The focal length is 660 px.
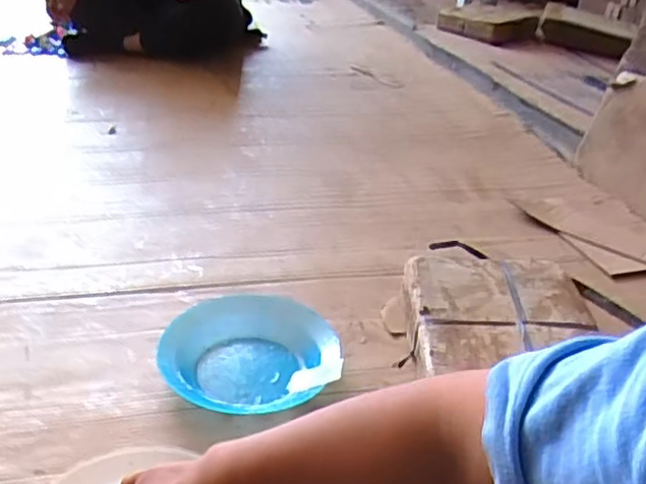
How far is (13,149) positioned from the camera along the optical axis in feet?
4.145

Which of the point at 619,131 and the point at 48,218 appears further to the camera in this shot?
the point at 619,131

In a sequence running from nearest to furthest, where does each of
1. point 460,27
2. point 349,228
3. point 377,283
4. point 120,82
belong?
1. point 377,283
2. point 349,228
3. point 120,82
4. point 460,27

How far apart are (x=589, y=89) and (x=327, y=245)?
3.524 ft

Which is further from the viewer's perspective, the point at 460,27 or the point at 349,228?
the point at 460,27

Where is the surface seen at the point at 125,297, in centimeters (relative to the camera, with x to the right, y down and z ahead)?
(-27.5, 7.7, 90.8)

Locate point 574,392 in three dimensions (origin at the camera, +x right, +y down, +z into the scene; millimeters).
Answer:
(118, 71, 317)

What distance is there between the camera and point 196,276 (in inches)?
37.79

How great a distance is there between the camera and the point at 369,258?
1043 millimetres

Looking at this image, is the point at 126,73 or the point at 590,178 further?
the point at 126,73

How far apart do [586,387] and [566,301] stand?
0.571 metres

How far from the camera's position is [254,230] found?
3.537 feet

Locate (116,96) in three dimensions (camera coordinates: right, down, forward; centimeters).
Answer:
(-46.9, -33.2, 147.5)

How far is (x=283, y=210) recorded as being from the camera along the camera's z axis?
114.1cm

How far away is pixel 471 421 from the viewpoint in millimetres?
387

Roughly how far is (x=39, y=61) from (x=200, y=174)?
2.357ft

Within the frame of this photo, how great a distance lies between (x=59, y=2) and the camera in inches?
60.18

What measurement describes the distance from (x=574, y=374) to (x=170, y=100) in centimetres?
133.3

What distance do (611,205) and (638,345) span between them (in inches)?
40.47

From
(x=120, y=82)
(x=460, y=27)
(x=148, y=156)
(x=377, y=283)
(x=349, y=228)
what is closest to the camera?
(x=377, y=283)

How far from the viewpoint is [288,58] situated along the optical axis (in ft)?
5.804

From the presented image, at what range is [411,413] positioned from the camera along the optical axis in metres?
0.413

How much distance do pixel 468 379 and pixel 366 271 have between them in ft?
1.998
